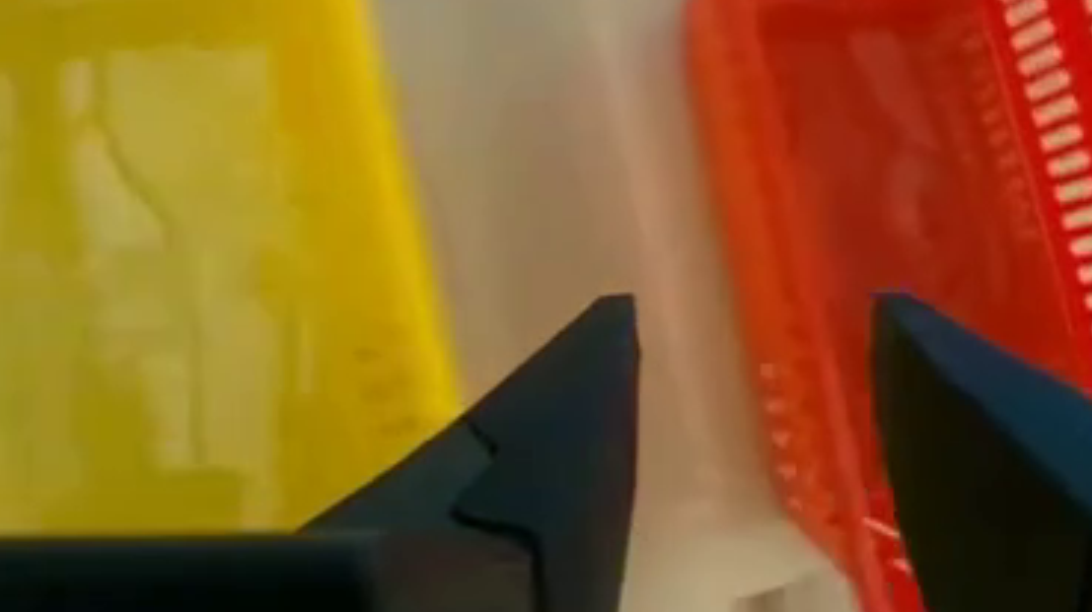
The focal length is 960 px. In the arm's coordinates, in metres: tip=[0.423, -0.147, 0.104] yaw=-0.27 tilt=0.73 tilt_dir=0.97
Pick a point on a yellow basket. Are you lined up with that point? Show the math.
Yellow basket: pixel (75, 311)
Where the gripper would land, going straight down: (583, 410)
Offset right in the picture ≈ -0.101 m
Offset up in the picture ≈ 0.015 m
Picture right, in the arm's axes = (cos(yaw), sin(yaw)) = (cos(-0.27), sin(-0.27)) = (0.964, -0.267)
Picture up, in the arm's axes = (-sin(yaw), cos(yaw)) = (0.267, 0.964)
Move = offset right · picture right + offset up · picture up = -0.101 · (0.964, -0.267) + 0.015 · (0.267, 0.964) = (-0.093, 0.041) m
New position = tip + move = (0.423, -0.147) + (-0.093, 0.041) = (0.330, -0.106) m
Length of the move = √((-0.093)² + 0.041²) = 0.102 m
Lined up (within 0.02 m)? 0.102 ≥ 0.02, so no
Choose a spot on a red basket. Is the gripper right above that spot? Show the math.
Red basket: pixel (975, 140)
Where the gripper would land, going straight down: (583, 410)
Offset right in the picture ≈ 0.102 m
Offset up in the picture ≈ 0.072 m
Picture right, in the arm's axes = (cos(yaw), sin(yaw)) = (cos(-0.27), sin(-0.27)) = (0.964, -0.267)
Picture up, in the arm's axes = (-sin(yaw), cos(yaw)) = (0.267, 0.964)
Move = offset right · picture right + offset up · picture up = 0.102 · (0.964, -0.267) + 0.072 · (0.267, 0.964) = (0.118, 0.042) m
New position = tip + move = (0.423, -0.147) + (0.118, 0.042) = (0.541, -0.105) m
Length of the move = √(0.118² + 0.042²) = 0.125 m
Lined up (within 0.02 m)? 0.125 ≥ 0.02, so no
